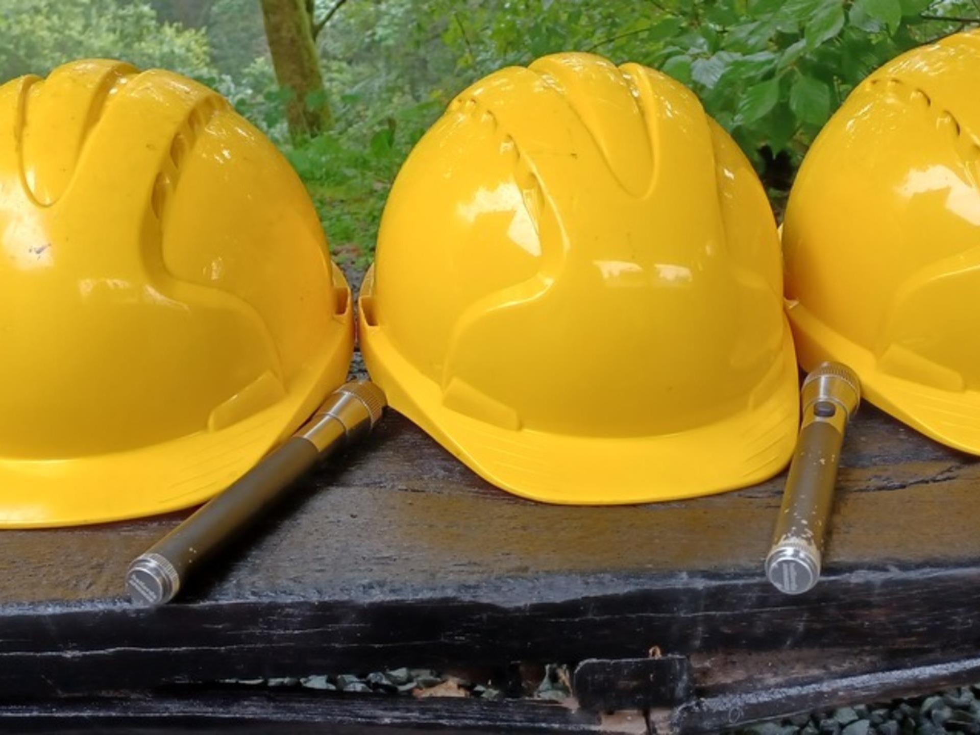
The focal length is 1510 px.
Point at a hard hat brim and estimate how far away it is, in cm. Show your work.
Position in the image: (598, 458)
Edges: (390, 403), (786, 462)
Apparent size = √((786 − 390)² + (462 − 403)²) = 400 px
Real size ≈ 20.3 cm
Distance = focal length × real size ÷ apparent size = 1510 × 20.3 ÷ 400 = 76.6 cm
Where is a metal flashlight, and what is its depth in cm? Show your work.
Position in the image: (253, 494)
Edges: (129, 596), (378, 388)
Apparent size = √((378 − 129)² + (596 − 388)²) = 324 px
Real size ≈ 15.7 cm
Distance = focal length × real size ÷ apparent size = 1510 × 15.7 ÷ 324 = 73.2 cm
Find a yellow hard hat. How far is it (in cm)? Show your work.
Position in the image: (583, 289)
Edges: (458, 97), (712, 489)
Apparent size = √((712 − 458)² + (489 − 97)²) = 467 px
Real size ≈ 23.6 cm
Distance = focal length × real size ÷ apparent size = 1510 × 23.6 ÷ 467 = 76.3 cm
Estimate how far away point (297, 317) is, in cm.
81.1
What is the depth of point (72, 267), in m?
0.735
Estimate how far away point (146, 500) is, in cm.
74.9
